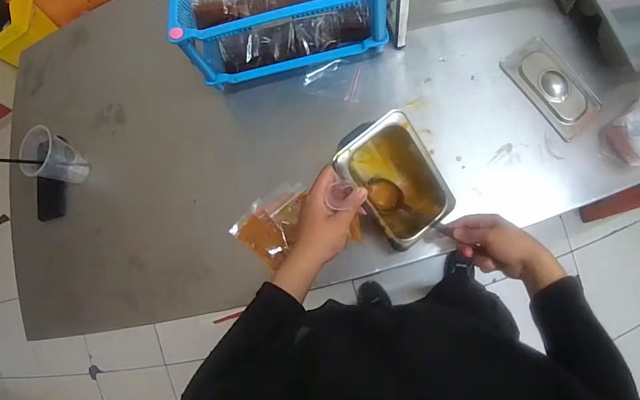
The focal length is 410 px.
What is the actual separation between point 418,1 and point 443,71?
0.21 meters

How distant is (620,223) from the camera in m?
1.24

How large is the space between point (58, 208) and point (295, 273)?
55.5 cm

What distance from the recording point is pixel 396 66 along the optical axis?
65.9cm

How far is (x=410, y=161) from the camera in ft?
1.97

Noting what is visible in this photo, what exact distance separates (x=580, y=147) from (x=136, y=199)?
778 millimetres

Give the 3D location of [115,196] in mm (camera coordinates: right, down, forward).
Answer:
(-385, -1, 702)

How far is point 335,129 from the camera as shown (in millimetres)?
639

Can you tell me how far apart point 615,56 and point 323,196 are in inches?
24.16

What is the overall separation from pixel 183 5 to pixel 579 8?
67.0 centimetres

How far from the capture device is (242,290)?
23.52 inches

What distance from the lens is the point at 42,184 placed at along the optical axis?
69.9 cm

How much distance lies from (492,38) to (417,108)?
19.3cm

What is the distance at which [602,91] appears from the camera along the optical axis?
1.919ft

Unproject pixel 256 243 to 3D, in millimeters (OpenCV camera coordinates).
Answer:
(-98, 67, 623)

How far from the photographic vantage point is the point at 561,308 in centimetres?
36.1

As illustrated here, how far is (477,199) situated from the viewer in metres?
0.59

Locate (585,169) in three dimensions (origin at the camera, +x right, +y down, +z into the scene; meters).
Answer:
(0.438, -0.045, 0.574)
